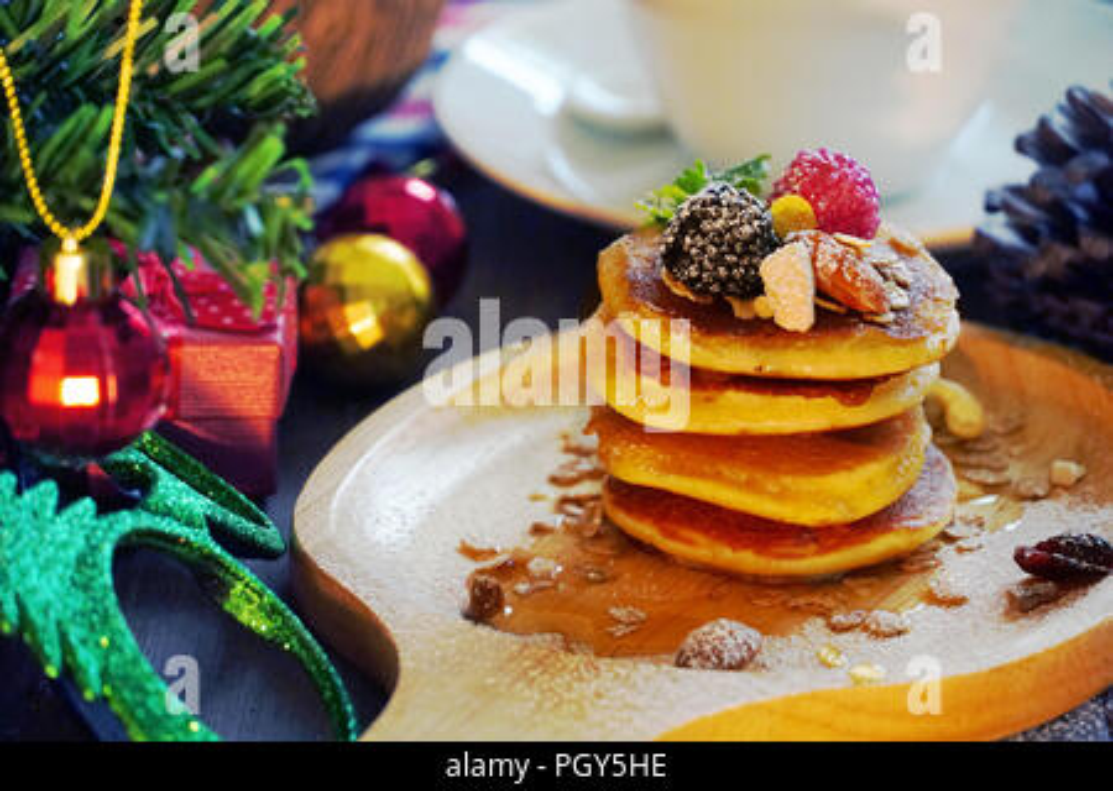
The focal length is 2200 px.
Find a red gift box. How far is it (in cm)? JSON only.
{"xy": [218, 367], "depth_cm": 55.0}
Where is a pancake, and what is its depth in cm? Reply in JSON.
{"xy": [767, 337], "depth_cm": 51.2}
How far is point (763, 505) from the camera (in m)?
0.525
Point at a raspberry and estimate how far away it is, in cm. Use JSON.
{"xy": [834, 191], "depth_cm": 53.1}
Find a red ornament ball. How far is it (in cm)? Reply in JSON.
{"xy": [406, 223], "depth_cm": 66.6}
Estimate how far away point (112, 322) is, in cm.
45.8
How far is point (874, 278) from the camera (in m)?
0.517
